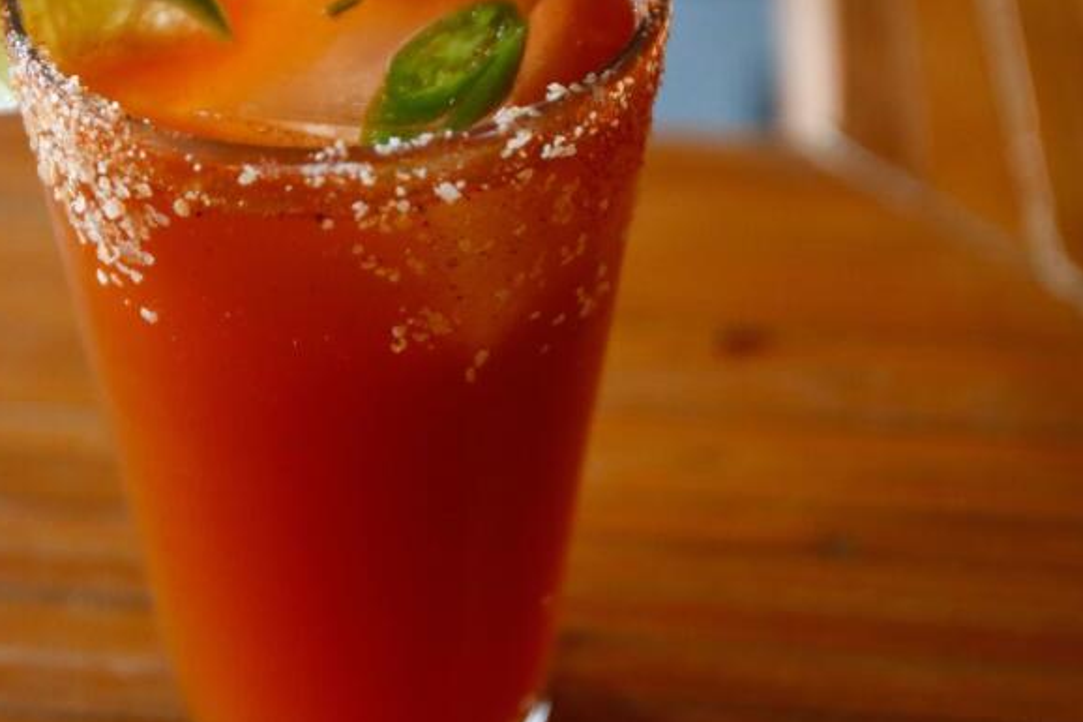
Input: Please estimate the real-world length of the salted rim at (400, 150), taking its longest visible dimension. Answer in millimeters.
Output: 81
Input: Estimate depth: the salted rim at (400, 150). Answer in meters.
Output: 0.374
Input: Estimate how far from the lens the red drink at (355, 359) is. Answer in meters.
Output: 0.398
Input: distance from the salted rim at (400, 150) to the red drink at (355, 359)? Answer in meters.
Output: 0.038
